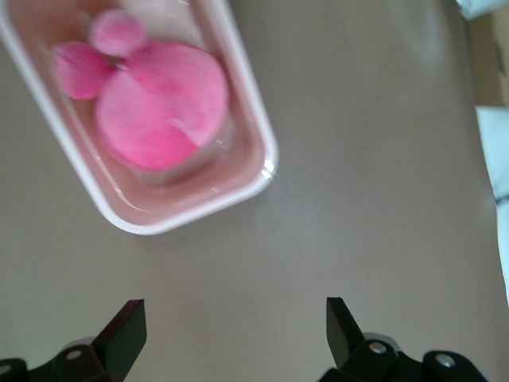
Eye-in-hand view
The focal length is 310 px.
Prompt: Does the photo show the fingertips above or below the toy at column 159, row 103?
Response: below

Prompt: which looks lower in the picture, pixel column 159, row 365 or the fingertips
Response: pixel column 159, row 365

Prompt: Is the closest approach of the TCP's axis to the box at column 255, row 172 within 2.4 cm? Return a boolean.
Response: false

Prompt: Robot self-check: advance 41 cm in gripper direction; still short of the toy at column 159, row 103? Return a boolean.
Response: false

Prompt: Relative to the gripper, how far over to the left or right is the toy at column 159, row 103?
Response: 9.8 cm to the left

